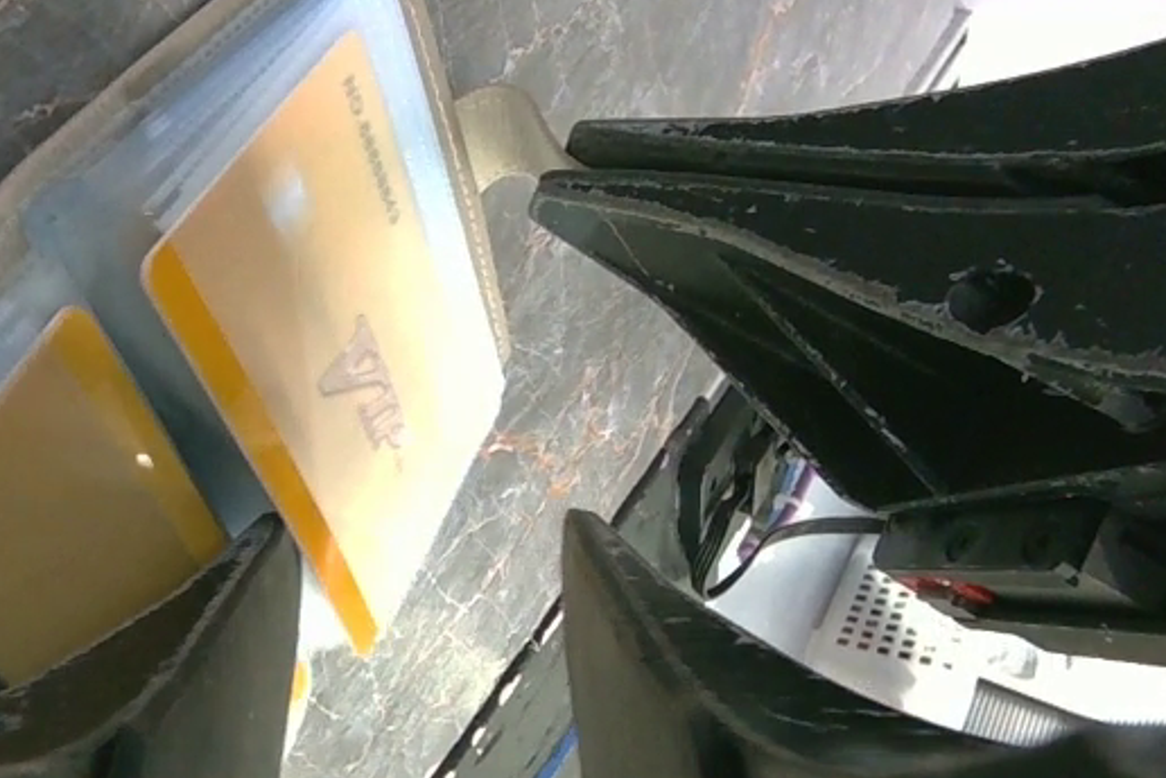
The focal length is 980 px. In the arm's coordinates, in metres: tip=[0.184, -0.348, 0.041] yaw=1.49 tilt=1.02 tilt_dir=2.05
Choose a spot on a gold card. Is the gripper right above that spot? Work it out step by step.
Gold card: pixel (328, 342)
Where the gripper would land: (345, 504)
Offset right in the image ≈ -0.001 m
Offset up in the image ≈ 0.028 m
Image right, in the arm's axes = (cos(yaw), sin(yaw)) = (cos(1.49), sin(1.49)) = (0.081, 0.997)
Image up, in the arm's axes = (-sin(yaw), cos(yaw)) = (-0.997, 0.081)
Move = offset right * image right + offset up * image up = -0.001 * (0.081, 0.997) + 0.028 * (-0.997, 0.081) = (-0.028, 0.001) m
New position = tip + move = (0.184, -0.348) + (-0.028, 0.001) = (0.156, -0.347) m
Length of the move = sqrt((-0.028)^2 + 0.001^2) = 0.028 m
Lined up (within 0.02 m)? 0.028 >= 0.02, so no
